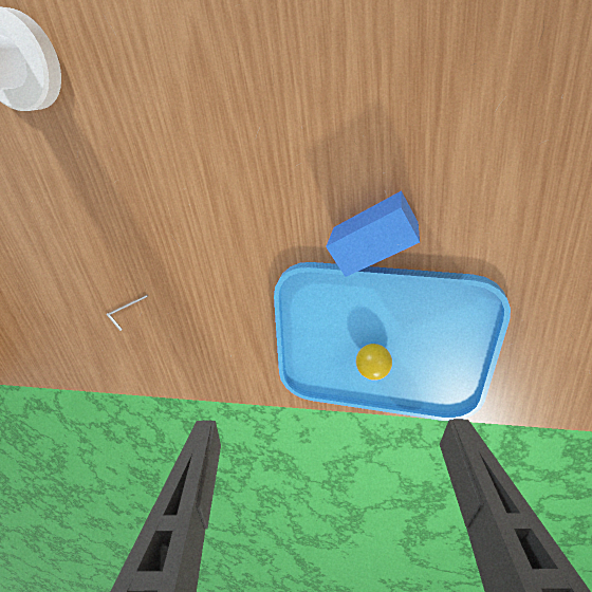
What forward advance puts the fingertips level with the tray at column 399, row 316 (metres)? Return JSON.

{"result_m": 0.275}

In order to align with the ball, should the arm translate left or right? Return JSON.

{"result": "right"}

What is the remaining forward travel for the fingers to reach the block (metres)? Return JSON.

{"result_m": 0.250}

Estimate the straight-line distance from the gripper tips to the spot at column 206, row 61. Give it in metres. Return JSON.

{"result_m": 0.370}

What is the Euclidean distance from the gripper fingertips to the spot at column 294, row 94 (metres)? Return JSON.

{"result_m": 0.333}

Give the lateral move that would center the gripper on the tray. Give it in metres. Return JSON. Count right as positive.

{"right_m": 0.109}

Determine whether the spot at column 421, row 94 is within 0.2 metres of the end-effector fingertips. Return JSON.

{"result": false}

